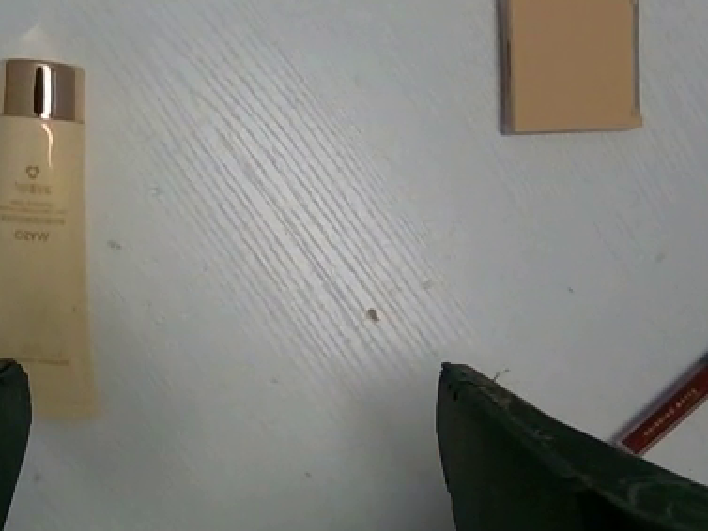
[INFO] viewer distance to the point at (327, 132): 0.331 m.
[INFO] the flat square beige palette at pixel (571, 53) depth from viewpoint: 0.358 m.
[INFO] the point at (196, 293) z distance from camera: 0.315 m.
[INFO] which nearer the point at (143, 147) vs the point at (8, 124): The point at (8, 124).
